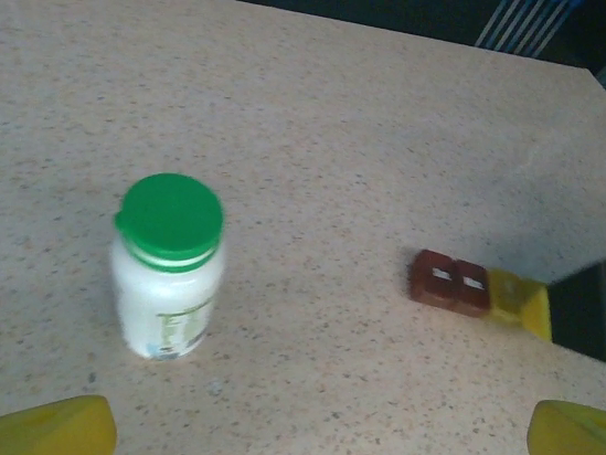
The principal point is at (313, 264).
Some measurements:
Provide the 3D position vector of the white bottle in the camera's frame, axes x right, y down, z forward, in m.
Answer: (-0.055, -0.006, 0.160)
